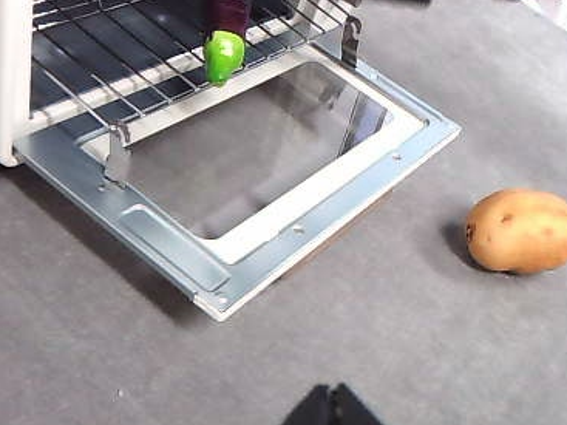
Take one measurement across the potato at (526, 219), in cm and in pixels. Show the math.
Physical span ≈ 6.1 cm
Endpoints: (526, 189), (526, 272)
Apparent span = 272 − 189 = 83 px
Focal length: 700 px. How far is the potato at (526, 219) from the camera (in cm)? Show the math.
Distance from the camera = focal length × physical span / apparent span = 700 × 6.1 / 83 = 51.4 cm
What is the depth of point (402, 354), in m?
0.45
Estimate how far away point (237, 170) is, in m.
0.51
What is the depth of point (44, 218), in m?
0.43
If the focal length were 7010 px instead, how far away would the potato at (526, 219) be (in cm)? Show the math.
Distance from the camera = focal length × physical span / apparent span = 7010 × 6.1 / 83 = 515.2 cm
